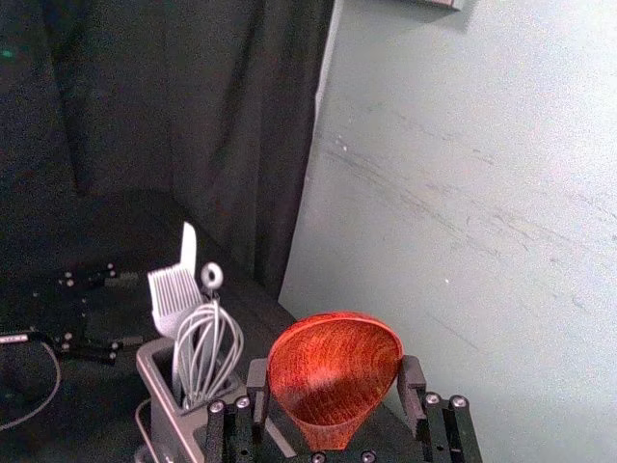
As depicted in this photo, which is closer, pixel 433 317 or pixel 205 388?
pixel 205 388

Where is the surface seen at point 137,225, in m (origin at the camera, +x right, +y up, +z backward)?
(-0.331, 0.014, -0.735)

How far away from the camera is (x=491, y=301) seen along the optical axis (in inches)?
26.65

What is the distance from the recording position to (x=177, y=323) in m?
0.27

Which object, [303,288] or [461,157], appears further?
[303,288]

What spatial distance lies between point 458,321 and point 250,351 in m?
0.42

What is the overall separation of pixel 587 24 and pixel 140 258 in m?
0.75

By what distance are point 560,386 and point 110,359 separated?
2.218ft

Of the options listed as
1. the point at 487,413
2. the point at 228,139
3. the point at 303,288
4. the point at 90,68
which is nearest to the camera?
the point at 90,68

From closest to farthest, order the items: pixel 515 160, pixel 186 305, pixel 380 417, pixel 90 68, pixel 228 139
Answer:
pixel 186 305 → pixel 380 417 → pixel 515 160 → pixel 90 68 → pixel 228 139

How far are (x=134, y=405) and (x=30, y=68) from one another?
1.794 feet

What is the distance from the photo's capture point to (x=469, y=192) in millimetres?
662

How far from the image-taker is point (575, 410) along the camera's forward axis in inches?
24.24

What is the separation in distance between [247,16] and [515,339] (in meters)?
0.77

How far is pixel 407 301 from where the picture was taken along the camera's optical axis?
80.9 cm

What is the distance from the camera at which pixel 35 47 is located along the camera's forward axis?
0.59 metres

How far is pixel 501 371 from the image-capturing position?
0.69 m

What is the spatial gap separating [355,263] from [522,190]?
395mm

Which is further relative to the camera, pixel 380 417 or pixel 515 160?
pixel 515 160

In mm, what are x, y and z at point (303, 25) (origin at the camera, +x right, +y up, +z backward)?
(-9, 410, -748)

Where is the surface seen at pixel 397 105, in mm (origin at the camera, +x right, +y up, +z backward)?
(171, 242, -722)

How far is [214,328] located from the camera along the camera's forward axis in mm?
256

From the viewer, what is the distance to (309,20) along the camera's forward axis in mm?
747
